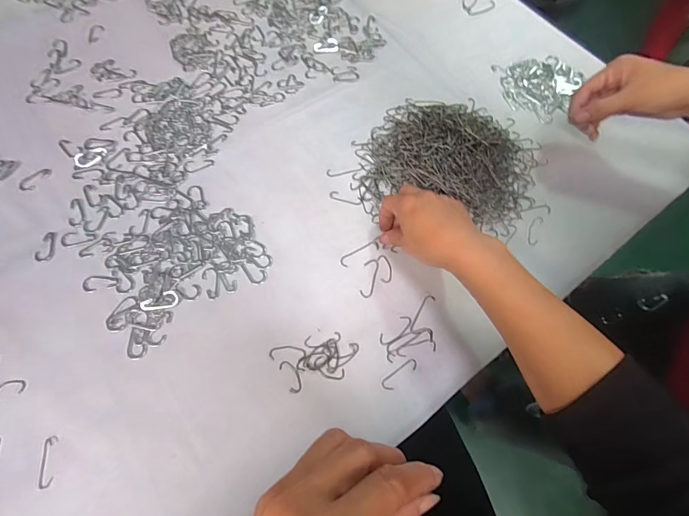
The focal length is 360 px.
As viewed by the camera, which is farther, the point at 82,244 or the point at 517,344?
the point at 82,244

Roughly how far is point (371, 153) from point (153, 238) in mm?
276

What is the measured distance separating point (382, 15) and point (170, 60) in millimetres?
323

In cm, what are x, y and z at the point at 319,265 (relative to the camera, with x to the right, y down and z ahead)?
(-2.8, 0.8, 39.9)

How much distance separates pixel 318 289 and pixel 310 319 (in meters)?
0.033

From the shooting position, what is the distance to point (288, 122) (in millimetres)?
475

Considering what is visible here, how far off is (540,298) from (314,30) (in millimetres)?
500

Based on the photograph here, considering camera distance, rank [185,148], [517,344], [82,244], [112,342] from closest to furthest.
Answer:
[517,344] → [112,342] → [82,244] → [185,148]

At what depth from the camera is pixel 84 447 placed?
12.74 inches

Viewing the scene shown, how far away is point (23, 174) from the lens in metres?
0.432

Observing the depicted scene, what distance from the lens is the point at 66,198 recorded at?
1.376ft

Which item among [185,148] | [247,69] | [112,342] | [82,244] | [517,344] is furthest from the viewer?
[247,69]

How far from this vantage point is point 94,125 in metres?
0.460

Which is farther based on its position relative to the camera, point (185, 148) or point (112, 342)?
point (185, 148)

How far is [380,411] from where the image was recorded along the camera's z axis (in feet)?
1.115

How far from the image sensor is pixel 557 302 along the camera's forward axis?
274 mm

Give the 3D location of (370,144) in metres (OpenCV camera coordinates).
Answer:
(0.033, -0.147, 0.463)

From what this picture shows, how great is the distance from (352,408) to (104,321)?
0.264m

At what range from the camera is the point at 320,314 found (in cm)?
37.8

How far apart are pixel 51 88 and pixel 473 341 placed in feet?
2.042

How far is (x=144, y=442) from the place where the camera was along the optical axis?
326 millimetres

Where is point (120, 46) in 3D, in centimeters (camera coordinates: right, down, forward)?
(-32.3, -30.5, 52.0)

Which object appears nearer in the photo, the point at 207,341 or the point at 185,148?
the point at 207,341
